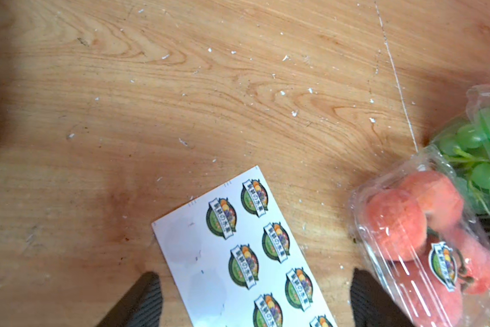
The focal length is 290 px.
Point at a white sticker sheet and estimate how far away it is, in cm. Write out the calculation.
Location: (214, 302)
Edges: (192, 324), (309, 266)
Span in pixels = sqrt((309 - 192)^2 + (324 - 266)^2) = 131 px
True span: about 7.6 cm
Distance from the camera = focal length * true span / span in pixels = 290 * 7.6 / 131 = 16.8 cm
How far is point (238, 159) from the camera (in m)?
0.193
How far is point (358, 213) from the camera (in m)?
0.179
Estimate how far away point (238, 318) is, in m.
0.160
